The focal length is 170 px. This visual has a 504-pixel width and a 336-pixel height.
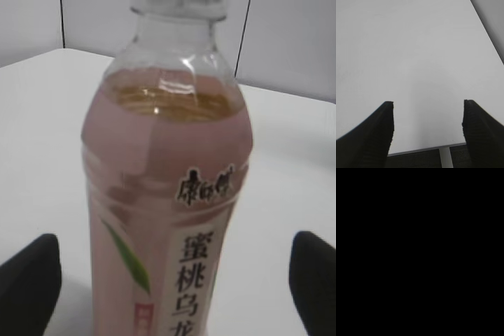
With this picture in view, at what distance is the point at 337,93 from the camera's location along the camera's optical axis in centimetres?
41.7

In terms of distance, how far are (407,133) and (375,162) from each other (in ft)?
0.92

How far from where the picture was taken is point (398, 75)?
0.44 metres

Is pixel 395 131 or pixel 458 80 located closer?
pixel 395 131

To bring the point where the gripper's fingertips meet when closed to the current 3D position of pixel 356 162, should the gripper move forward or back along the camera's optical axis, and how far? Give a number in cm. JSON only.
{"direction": "back", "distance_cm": 5.8}

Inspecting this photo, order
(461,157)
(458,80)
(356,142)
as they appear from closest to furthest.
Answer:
(356,142)
(458,80)
(461,157)

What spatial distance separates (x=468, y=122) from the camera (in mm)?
108

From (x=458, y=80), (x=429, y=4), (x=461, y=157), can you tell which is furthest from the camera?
(x=461, y=157)

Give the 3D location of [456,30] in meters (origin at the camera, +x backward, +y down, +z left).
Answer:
(-0.531, -0.167, -0.116)

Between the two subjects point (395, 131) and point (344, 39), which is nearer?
point (395, 131)

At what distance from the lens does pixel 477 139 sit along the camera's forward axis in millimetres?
92

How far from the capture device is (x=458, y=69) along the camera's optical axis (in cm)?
44.7

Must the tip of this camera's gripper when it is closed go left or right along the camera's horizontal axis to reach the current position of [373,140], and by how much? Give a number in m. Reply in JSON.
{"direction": "left", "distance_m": 0.028}

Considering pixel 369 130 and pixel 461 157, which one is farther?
pixel 461 157

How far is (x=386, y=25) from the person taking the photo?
0.55 m

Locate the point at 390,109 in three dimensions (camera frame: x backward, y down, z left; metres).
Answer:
(-0.109, 0.016, 0.018)

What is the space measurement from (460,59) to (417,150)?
10.13 inches

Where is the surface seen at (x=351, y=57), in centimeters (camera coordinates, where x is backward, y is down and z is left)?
(-47.7, -7.3, 18.4)

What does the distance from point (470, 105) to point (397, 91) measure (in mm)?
320

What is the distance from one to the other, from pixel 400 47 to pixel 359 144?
442 millimetres

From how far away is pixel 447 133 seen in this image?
1.167 ft

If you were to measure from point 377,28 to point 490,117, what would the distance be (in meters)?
0.52

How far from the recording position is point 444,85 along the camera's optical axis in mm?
419

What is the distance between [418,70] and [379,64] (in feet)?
0.34

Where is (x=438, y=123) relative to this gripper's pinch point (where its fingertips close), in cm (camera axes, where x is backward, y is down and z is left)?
(-24.6, 6.3, -3.3)

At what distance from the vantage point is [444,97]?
0.40m

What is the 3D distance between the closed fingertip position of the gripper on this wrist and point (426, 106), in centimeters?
27.0
